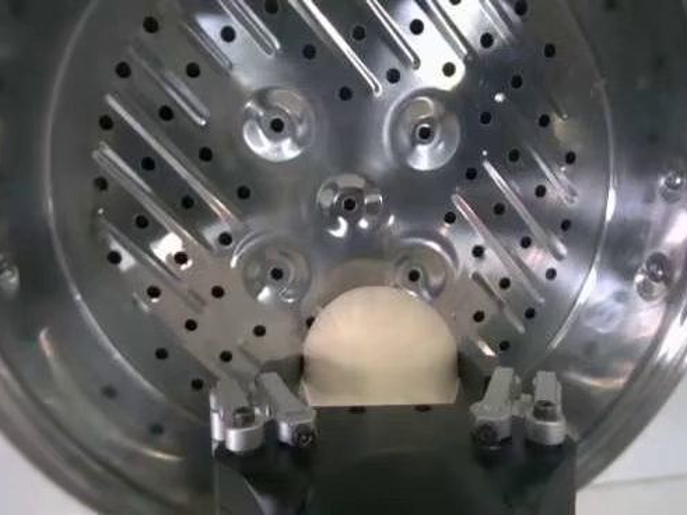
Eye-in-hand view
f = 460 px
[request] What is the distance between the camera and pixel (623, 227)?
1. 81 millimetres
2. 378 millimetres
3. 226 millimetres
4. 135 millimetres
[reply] 3.
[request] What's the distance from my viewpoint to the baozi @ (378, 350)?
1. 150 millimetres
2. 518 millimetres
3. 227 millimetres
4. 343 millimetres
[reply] 3.
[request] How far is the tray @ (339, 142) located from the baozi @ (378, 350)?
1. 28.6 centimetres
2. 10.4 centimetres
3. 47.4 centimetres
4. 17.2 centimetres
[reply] 2.
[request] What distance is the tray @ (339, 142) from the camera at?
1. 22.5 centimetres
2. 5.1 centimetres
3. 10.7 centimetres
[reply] 1.
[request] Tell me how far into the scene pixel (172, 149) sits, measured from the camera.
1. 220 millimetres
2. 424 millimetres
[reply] 1.
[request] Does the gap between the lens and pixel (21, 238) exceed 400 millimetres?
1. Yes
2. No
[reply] 2.
